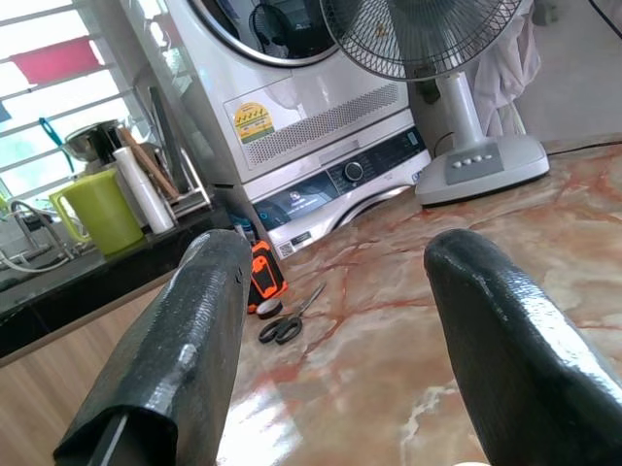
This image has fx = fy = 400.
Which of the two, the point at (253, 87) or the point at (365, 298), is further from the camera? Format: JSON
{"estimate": "point at (253, 87)"}
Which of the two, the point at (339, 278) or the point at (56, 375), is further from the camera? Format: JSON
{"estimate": "point at (56, 375)"}
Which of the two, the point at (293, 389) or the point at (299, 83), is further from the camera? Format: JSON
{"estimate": "point at (299, 83)"}
